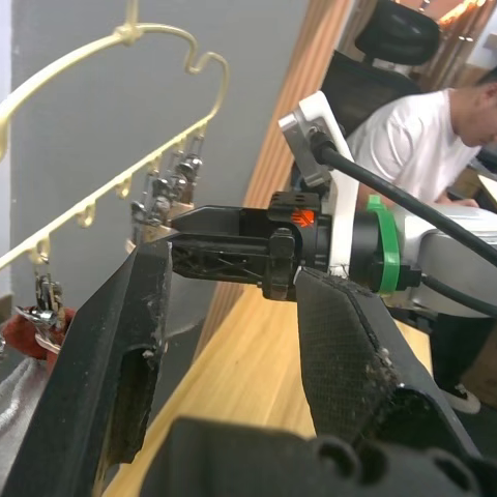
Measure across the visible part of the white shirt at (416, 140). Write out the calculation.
Actual size ≈ 25.7 cm
Endpoints: (383, 107), (455, 179)
Size in the image = √((455 − 383)² + (179 − 107)²) = 102 px
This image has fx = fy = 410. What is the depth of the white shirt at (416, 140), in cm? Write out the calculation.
Distance from the camera = focal length × actual size ÷ size in the image = 410 × 25.7 ÷ 102 = 103.3 cm
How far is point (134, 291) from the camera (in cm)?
7.5
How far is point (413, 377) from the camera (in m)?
0.06
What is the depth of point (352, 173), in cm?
16.7
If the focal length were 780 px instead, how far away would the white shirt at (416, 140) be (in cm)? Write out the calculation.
Distance from the camera = focal length × actual size ÷ size in the image = 780 × 25.7 ÷ 102 = 196.5 cm
